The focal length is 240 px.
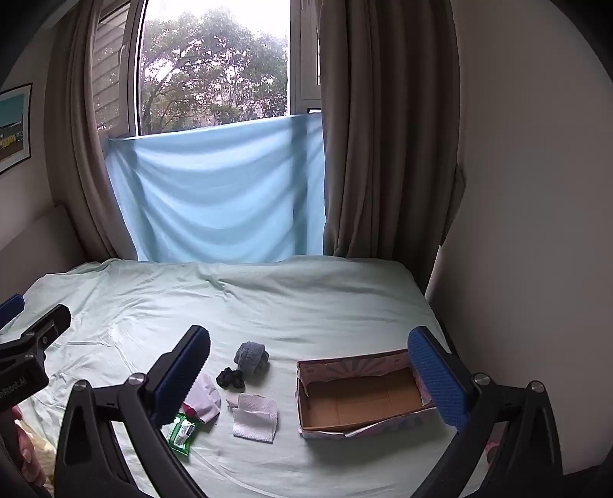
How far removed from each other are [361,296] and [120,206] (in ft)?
4.62

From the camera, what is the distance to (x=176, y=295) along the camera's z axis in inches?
33.28

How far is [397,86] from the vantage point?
641mm

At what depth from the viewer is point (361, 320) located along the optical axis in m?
0.74

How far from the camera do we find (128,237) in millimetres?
1129

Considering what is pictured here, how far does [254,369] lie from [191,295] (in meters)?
0.46

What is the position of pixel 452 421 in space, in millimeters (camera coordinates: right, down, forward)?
(56, 61, 61)

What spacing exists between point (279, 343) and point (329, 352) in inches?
5.97

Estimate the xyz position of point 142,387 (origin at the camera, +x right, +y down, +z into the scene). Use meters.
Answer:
(-0.060, 0.046, 0.060)

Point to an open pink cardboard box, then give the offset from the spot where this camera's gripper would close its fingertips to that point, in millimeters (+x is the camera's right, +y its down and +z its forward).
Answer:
(360,395), offset (135, 302, 389)

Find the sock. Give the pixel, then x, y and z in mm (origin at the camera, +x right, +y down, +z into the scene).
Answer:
[251, 356], at (-144, 246, 565)

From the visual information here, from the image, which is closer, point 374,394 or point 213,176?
point 374,394

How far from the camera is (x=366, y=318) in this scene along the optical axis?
742mm

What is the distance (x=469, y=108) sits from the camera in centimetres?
58.5

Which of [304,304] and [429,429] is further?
[304,304]

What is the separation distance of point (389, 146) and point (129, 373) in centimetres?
121.9

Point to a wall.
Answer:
[536, 230]

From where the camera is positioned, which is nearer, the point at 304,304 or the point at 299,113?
the point at 304,304

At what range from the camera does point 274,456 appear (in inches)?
15.51

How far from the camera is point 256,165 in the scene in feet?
3.32
